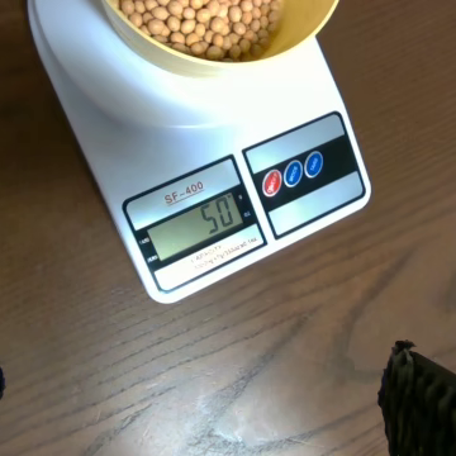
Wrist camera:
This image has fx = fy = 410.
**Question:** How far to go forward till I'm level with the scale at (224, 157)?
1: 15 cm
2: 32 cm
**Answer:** 1

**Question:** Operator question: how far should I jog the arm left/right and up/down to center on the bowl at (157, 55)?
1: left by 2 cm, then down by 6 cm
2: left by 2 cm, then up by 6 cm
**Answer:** 2

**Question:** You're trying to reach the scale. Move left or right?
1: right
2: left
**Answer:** 1

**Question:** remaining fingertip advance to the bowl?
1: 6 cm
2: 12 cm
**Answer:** 2

